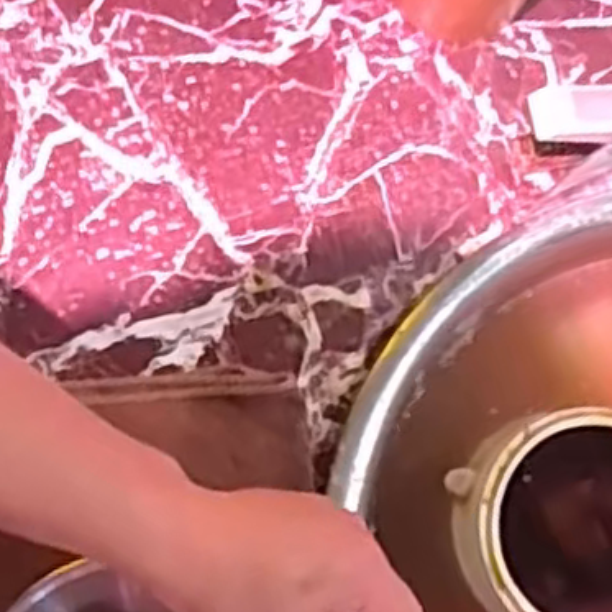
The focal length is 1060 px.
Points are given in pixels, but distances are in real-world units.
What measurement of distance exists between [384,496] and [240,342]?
0.382 feet

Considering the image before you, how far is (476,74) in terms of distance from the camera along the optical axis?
618 mm

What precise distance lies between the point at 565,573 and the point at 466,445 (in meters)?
0.084

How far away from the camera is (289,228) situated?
59.2 centimetres

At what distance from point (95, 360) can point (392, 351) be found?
0.161 meters

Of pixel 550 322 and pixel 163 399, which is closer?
pixel 163 399

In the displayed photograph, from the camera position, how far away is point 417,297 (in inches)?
23.05

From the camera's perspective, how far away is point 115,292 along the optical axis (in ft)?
1.894

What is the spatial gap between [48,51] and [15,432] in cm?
29.2

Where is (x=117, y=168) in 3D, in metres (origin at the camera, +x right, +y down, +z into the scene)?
(-0.107, -0.078, 0.592)

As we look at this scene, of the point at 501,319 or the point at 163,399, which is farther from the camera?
the point at 501,319

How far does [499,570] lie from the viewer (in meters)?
0.543

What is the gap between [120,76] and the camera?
602mm

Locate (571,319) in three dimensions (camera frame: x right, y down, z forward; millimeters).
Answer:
(156, 8, 628)

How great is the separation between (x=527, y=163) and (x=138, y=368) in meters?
0.248

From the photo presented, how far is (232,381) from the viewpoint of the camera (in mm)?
566

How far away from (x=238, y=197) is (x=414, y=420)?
0.523 ft

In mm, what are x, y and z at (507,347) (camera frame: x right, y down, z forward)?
(117, 24, 622)

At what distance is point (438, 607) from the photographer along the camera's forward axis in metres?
0.592

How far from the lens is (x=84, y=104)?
0.597m
